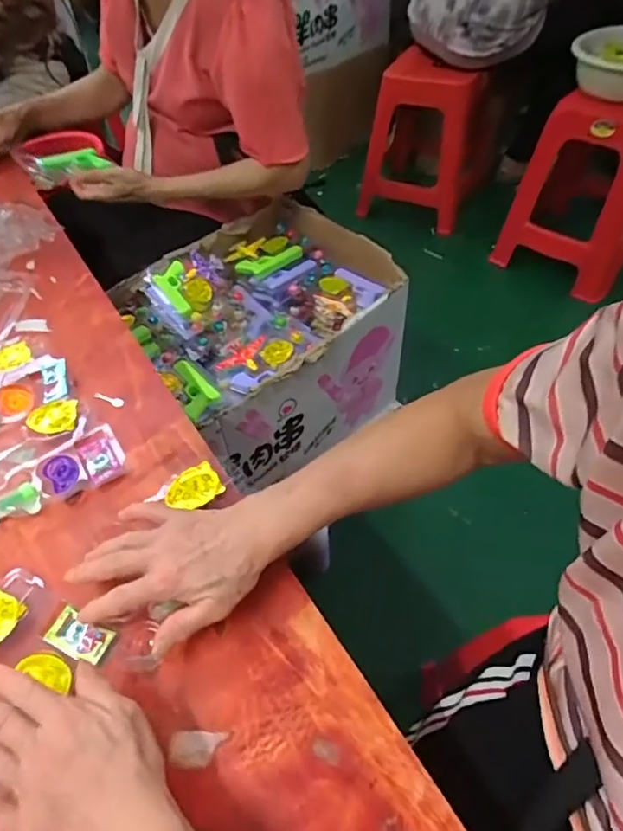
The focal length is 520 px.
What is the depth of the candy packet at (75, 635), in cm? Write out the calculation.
Edge pixels: (53, 622), (106, 652)
True size ≈ 5.0 cm
Size in pixels = sqrt((106 - 53)^2 + (652 - 622)^2) = 61 px
Depth = focal length * true size / size in pixels = 520 * 5.0 / 61 = 42.6 cm
